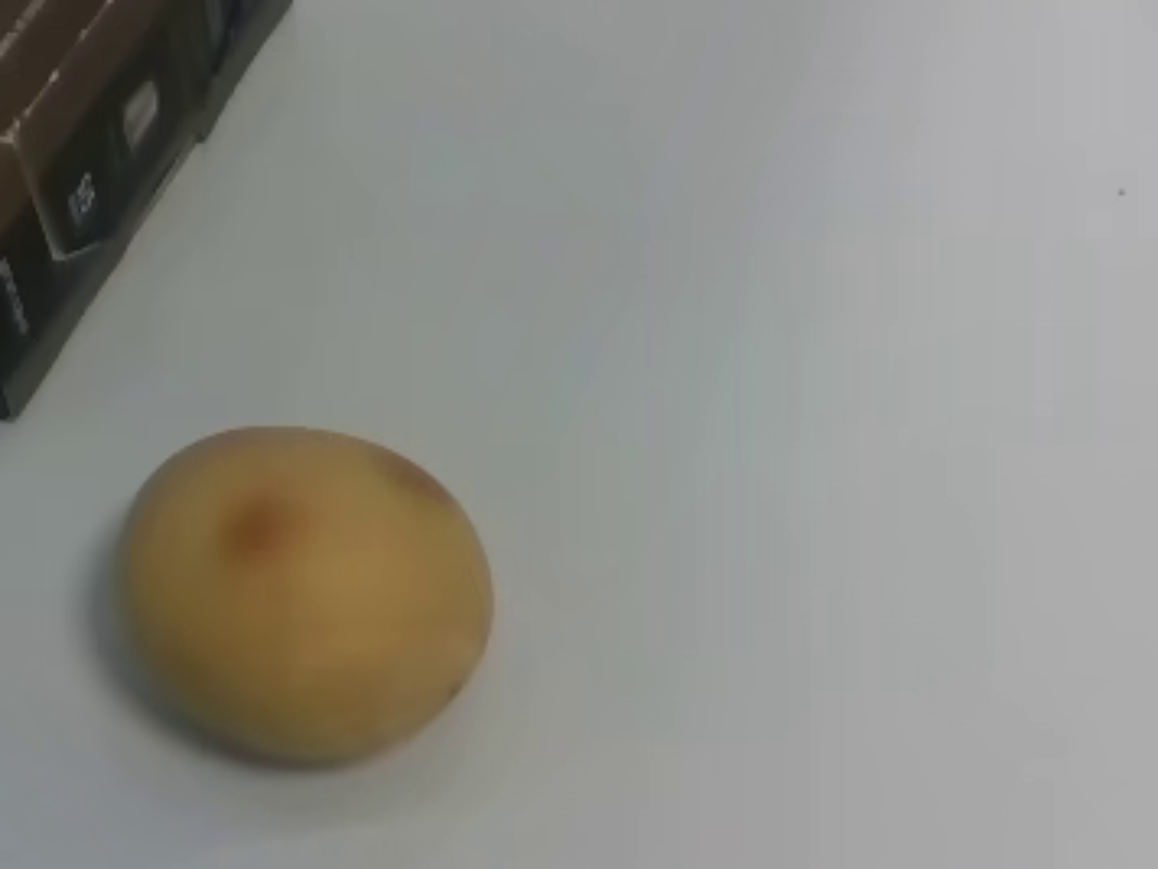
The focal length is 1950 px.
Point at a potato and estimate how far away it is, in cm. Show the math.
Position in the image: (310, 590)
Opposite edges: (112, 595), (492, 595)
Apparent span = 492 - 112 = 380 px
Actual span ≈ 7.6 cm
Depth = focal length × actual span / apparent span = 1950 × 7.6 / 380 = 39.0 cm
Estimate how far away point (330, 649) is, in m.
0.360
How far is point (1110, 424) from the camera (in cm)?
44.2
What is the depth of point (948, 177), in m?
0.486
